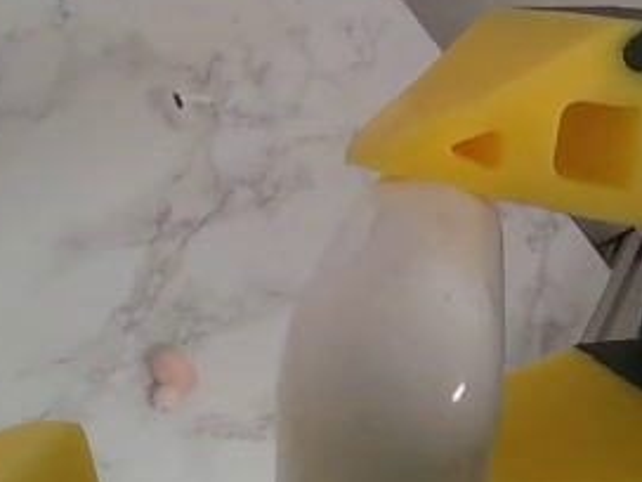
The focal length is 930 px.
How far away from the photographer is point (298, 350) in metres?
0.09

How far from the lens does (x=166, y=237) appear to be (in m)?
0.46

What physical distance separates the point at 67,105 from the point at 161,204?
65 mm

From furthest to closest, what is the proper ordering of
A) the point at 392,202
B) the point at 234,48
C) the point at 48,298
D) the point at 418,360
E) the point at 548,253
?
the point at 548,253 → the point at 234,48 → the point at 48,298 → the point at 392,202 → the point at 418,360

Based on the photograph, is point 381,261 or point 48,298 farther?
point 48,298

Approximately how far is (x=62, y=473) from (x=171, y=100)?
0.42 m

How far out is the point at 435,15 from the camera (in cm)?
76.0

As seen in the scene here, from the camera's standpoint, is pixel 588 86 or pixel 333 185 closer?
pixel 588 86

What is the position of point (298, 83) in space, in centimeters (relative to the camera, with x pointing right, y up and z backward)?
(-1.3, 9.7, -57.0)

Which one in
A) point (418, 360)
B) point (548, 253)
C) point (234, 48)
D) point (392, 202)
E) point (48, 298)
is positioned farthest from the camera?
point (548, 253)

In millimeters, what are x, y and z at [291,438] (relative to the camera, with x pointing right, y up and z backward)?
(-3, -18, -88)

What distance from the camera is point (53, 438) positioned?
0.10m

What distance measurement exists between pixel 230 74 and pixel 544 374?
0.40m

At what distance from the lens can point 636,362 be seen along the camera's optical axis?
16.6cm

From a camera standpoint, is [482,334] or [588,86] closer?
[482,334]

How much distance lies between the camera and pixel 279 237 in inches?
19.84

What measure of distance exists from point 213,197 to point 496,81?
1.257 feet

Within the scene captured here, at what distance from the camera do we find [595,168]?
4.56 inches

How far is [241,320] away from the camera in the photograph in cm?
46.4

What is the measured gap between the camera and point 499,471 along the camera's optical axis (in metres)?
0.13

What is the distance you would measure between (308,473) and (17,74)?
39.7 cm

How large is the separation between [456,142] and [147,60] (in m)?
0.41

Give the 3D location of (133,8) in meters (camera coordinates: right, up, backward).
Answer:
(-0.101, 0.127, -0.509)
